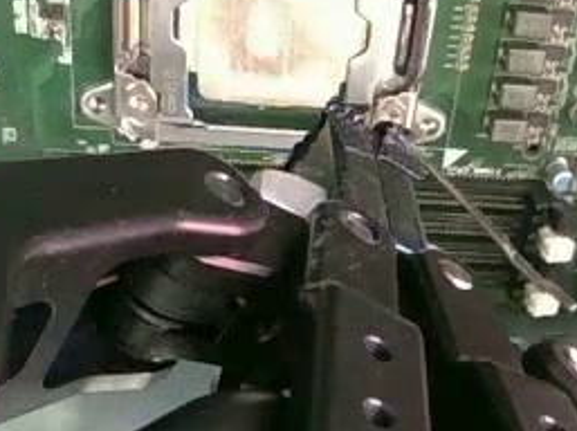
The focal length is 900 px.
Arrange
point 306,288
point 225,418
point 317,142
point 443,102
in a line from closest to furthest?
point 225,418, point 306,288, point 317,142, point 443,102

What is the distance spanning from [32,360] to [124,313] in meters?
0.015

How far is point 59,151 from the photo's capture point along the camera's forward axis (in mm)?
257

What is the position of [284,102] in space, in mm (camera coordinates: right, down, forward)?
(-1, -31, 242)

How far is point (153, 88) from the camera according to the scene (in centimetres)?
24.1

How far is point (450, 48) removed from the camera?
9.57 inches

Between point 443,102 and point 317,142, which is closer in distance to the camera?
point 317,142

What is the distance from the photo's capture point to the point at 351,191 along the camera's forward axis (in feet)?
0.441

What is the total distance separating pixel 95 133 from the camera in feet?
0.835

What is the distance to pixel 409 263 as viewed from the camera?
0.426 feet

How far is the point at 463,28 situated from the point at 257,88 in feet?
0.190

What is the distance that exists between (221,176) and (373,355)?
3.3 cm

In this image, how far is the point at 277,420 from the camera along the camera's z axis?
85 mm

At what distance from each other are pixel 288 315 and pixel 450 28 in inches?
6.17

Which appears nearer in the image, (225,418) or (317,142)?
(225,418)

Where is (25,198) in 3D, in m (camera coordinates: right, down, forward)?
(-0.027, -0.002, 0.090)

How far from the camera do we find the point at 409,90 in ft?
0.802

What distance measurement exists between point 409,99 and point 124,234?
163mm

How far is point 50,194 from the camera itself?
93mm

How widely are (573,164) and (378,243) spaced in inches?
6.18

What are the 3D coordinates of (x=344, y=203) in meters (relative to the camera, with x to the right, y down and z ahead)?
(0.008, -0.002, 0.130)

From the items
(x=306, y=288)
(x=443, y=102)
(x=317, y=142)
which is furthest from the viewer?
(x=443, y=102)

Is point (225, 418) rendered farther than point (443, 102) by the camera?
No
